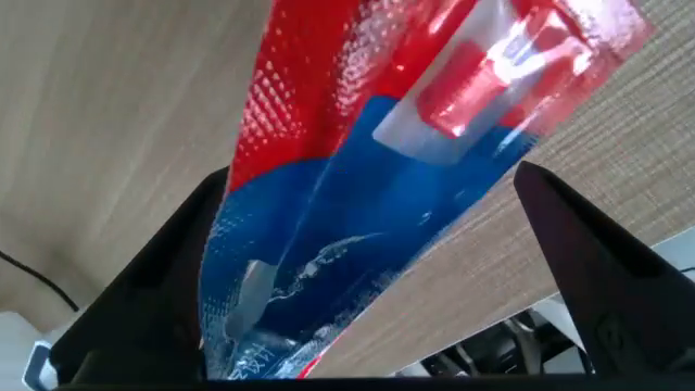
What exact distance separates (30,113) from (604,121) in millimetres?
449

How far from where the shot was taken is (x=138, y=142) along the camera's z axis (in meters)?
0.288

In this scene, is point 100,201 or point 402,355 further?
point 100,201

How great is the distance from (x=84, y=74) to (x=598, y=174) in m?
0.370

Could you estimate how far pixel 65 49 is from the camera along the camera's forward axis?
28.7cm

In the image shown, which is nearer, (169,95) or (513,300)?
(513,300)

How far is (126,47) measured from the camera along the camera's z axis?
26.4cm

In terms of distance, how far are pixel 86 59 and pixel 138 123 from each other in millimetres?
66

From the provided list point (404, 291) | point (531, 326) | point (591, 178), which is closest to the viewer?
point (591, 178)

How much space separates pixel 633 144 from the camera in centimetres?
17.4

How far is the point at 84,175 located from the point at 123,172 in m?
0.053

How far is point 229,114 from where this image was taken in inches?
9.78

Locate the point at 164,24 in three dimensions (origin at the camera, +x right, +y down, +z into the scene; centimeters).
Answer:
(-12.6, -11.7, 24.6)

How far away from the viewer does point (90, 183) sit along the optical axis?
1.067ft

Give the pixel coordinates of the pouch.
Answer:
[369,217]

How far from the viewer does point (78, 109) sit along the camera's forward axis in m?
0.302

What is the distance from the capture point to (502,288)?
0.218 meters

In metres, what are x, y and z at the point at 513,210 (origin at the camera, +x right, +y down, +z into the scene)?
(0.095, 0.010, 0.202)
